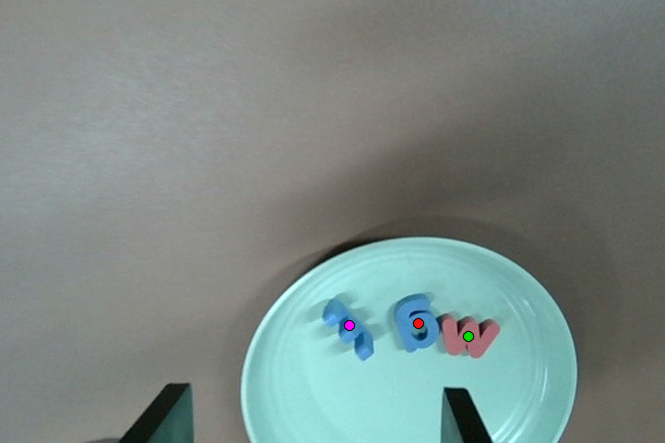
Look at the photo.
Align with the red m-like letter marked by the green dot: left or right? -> Easy: right.
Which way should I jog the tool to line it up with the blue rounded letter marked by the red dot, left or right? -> Looks like right.
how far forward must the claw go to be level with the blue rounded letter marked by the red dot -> About 14.2 cm.
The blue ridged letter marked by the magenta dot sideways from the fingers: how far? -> 1.0 cm to the right.
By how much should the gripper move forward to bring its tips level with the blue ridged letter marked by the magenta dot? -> 13.2 cm forward.
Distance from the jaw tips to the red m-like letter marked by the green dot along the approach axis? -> Approximately 14.5 cm.
